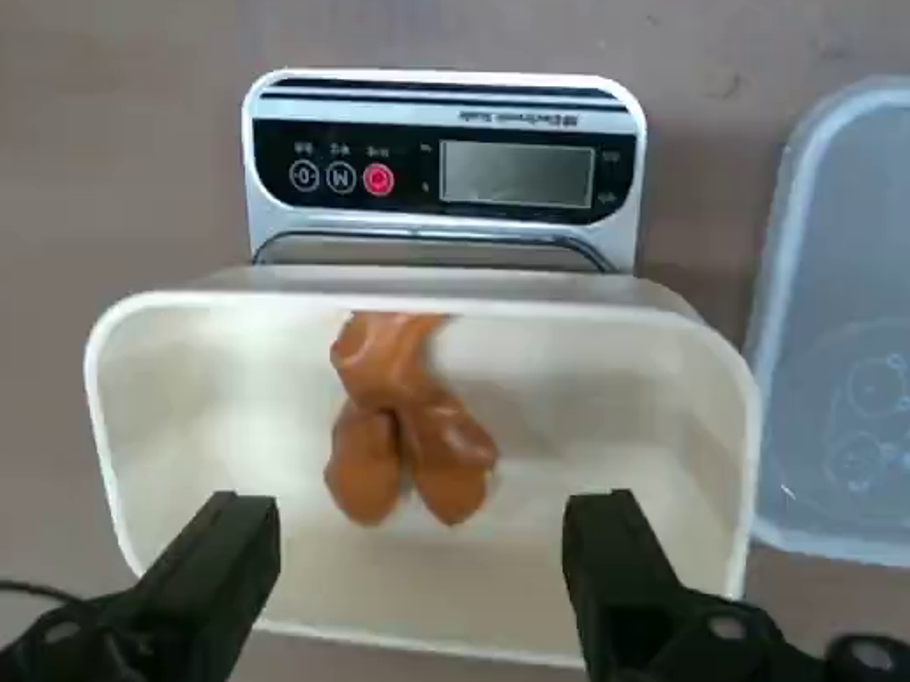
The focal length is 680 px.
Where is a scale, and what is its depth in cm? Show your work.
Position in the image: (443, 170)
Opposite edges: (246, 165), (642, 175)
Size in pixels = √((642 − 246)² + (175 − 165)²) = 396 px
Real size ≈ 14.6 cm
Depth = focal length × real size ÷ size in pixels = 680 × 14.6 ÷ 396 = 25.1 cm
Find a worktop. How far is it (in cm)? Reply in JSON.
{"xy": [60, 92], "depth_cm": 27.7}
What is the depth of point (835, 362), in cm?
26.3
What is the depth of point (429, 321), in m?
0.230
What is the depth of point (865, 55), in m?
0.229
